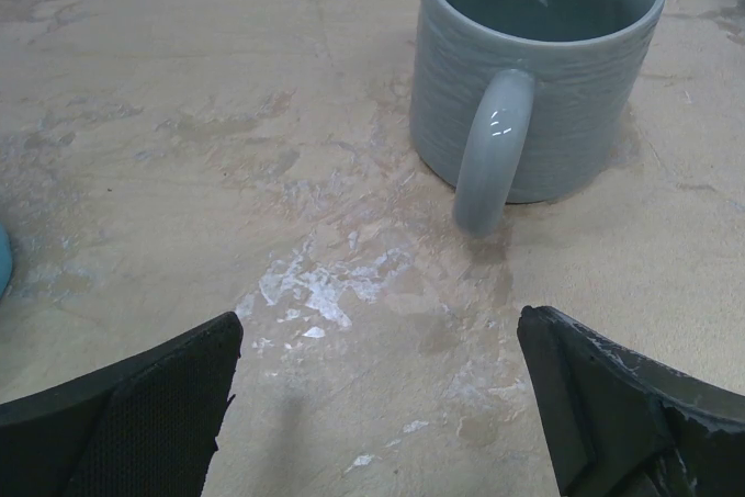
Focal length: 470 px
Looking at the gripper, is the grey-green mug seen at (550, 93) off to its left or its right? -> right
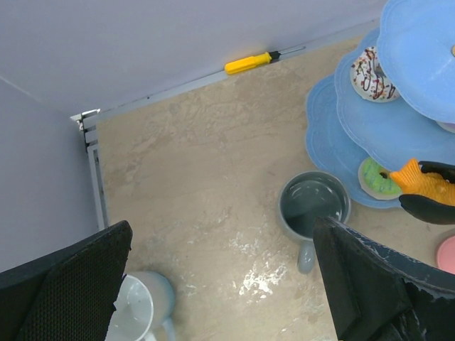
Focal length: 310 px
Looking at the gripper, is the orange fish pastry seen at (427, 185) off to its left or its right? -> right
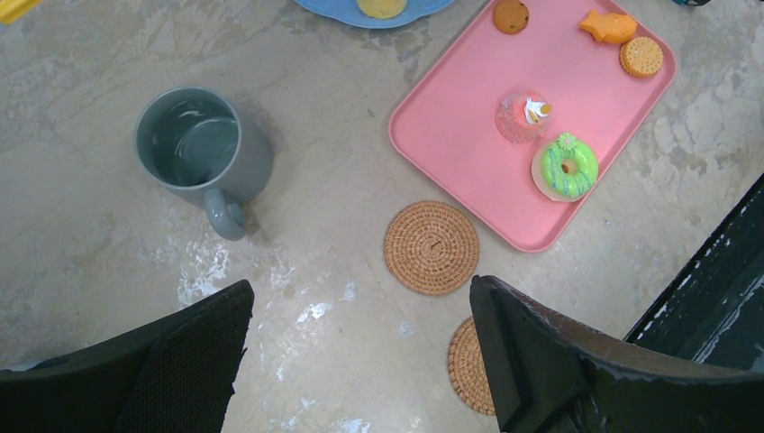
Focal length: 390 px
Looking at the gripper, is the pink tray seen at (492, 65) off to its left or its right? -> right
